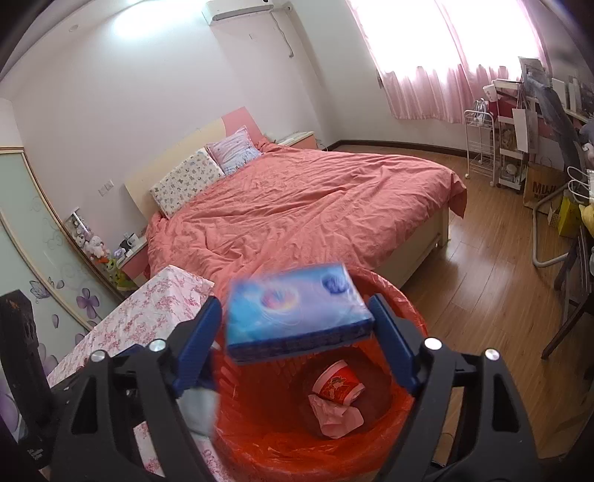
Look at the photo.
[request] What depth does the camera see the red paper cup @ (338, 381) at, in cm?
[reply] ~38.2 centimeters
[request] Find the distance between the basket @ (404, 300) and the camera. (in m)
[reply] ~0.224 meters
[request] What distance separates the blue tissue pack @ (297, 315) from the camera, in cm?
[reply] ~10.1 centimeters
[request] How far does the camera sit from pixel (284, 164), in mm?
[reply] ~1633 millimeters
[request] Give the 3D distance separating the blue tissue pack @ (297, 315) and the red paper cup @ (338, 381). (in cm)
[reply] ~37.9 centimeters
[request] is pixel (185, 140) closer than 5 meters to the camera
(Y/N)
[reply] Y
